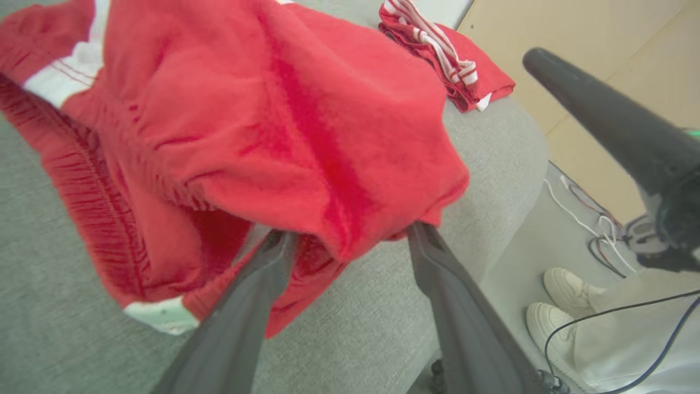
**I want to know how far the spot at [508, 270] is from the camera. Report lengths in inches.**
33.7 in.

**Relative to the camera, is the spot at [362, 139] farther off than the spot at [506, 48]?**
No.

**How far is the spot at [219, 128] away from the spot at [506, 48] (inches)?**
54.5 in.

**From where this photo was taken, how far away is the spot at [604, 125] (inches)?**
4.1 in.

